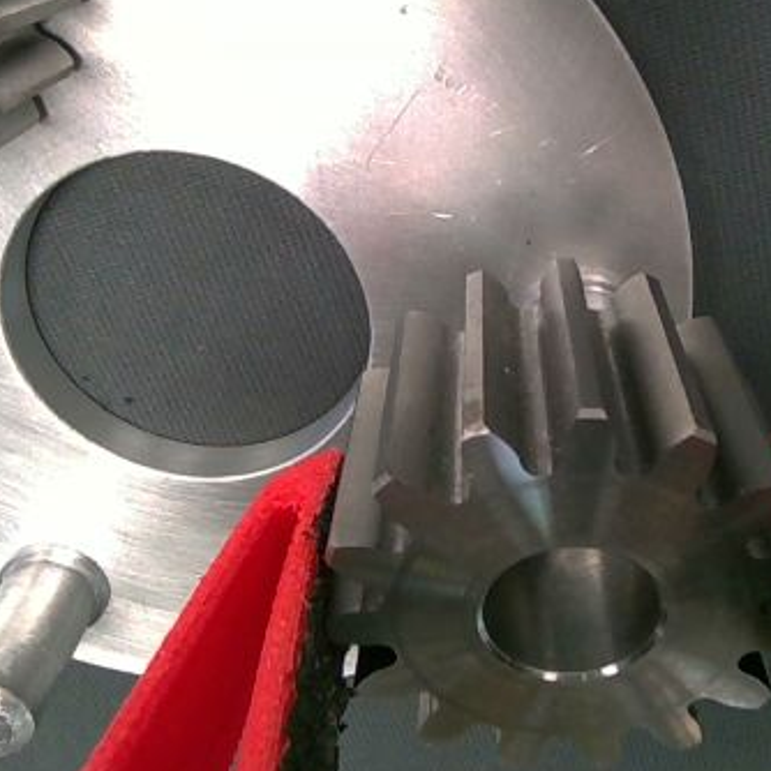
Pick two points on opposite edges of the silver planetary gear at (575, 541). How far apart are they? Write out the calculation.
True size ~ 4.7 cm
Opposite edges: (536, 748), (624, 283)
Apparent size = sqrt((624 - 536)**2 + (748 - 283)**2) = 473 px
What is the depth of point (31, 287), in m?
0.128
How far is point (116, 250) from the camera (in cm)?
12.5
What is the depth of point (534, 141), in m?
0.112
